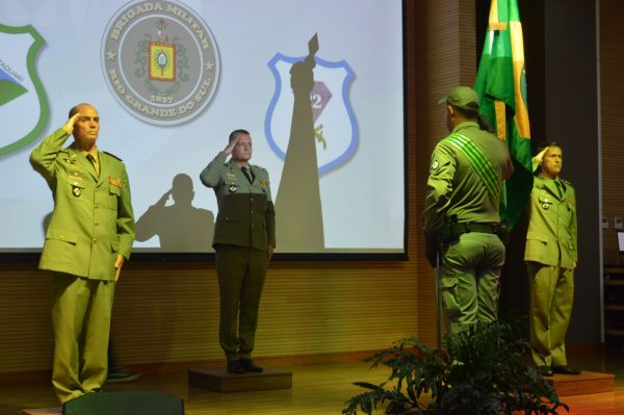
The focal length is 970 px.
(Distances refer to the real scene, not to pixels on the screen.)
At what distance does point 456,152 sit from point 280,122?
2.55 m

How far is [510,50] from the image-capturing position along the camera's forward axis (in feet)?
18.5

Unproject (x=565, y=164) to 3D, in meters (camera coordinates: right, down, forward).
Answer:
(2.12, -0.36, 8.14)

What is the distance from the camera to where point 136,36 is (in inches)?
259

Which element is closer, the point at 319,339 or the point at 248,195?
the point at 248,195

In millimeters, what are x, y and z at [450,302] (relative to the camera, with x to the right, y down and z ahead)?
(679, 463, 4754)

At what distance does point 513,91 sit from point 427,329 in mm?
2732

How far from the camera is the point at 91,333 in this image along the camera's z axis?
4.78 m

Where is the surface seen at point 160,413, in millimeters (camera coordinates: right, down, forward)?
(-351, 477, 2254)

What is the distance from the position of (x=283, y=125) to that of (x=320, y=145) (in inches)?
13.9

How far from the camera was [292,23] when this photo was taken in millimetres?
7219

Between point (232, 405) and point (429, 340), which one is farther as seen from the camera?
point (429, 340)

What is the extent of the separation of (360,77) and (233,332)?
2507 millimetres

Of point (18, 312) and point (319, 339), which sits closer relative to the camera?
point (18, 312)

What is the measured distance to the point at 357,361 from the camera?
749cm

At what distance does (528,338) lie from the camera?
25.5 feet

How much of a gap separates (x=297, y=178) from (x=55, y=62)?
194 centimetres

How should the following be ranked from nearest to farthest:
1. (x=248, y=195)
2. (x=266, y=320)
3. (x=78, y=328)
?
(x=78, y=328), (x=248, y=195), (x=266, y=320)

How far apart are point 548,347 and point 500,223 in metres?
1.35

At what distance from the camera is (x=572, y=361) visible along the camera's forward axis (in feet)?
24.9

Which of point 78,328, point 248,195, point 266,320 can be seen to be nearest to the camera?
point 78,328

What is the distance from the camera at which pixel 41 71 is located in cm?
619

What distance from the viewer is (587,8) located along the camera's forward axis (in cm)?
834
